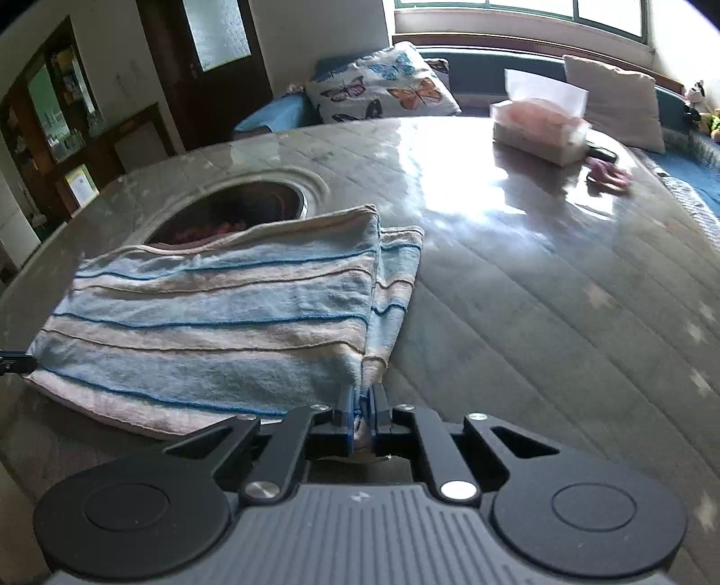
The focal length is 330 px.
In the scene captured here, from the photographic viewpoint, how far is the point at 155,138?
81.03 inches

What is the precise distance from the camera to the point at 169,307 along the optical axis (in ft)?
0.726

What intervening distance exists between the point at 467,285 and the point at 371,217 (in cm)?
8.5

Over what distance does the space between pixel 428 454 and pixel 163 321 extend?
0.214 metres

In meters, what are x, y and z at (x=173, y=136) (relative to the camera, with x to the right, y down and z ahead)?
(-1.453, -1.364, 2.064)

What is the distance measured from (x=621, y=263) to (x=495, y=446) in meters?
0.259

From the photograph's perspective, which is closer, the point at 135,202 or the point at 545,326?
the point at 545,326

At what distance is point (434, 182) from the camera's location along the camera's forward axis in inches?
13.48

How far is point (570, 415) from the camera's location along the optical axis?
0.510ft

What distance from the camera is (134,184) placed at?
601 mm

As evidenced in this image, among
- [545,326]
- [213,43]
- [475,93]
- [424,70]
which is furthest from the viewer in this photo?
[213,43]

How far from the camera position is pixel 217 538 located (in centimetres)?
4.1

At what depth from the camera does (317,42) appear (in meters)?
1.481

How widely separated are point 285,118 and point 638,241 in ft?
4.704

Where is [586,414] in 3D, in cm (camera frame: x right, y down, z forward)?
(13.0, 5.9, 15.3)

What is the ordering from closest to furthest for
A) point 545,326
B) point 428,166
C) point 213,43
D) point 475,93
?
point 545,326
point 428,166
point 475,93
point 213,43

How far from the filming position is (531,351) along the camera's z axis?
188mm

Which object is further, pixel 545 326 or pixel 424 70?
pixel 424 70

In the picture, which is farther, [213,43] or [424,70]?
[213,43]

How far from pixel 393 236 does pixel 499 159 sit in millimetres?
230

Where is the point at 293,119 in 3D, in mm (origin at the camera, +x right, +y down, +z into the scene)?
(-302, -873, 1329)

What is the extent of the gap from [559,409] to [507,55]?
1.854m

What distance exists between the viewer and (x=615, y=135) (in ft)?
3.815
